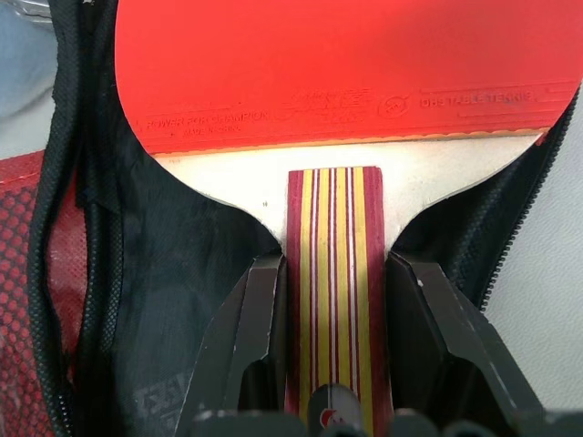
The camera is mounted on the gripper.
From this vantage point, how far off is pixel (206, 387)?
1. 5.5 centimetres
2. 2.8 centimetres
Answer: 1
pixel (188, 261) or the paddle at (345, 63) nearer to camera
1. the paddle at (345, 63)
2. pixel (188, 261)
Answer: 1
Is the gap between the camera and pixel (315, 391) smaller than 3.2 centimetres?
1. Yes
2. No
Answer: 2
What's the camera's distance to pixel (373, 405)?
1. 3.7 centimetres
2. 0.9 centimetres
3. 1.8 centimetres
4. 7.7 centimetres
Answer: 4
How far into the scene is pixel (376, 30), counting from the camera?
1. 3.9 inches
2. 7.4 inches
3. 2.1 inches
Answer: 1
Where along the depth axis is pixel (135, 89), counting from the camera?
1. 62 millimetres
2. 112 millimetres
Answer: 2
